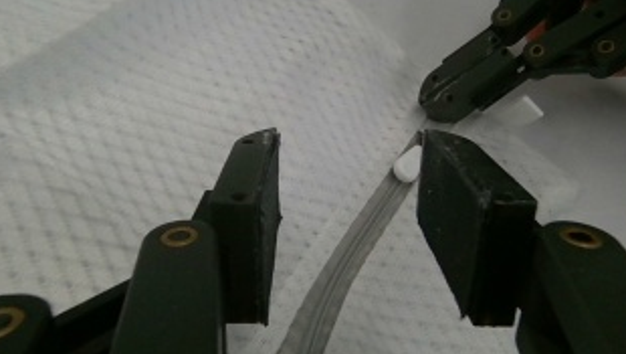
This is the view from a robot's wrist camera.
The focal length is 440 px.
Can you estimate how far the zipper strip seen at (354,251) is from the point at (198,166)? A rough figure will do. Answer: About 7 cm.
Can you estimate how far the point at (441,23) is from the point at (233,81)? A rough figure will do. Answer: About 12 cm.
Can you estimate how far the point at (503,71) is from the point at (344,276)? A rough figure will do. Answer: About 10 cm.
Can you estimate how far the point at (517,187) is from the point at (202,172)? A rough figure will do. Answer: About 11 cm.
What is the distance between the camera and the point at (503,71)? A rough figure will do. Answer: About 17 cm.
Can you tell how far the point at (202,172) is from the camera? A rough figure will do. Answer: About 16 cm.
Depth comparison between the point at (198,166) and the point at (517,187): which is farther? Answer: The point at (198,166).
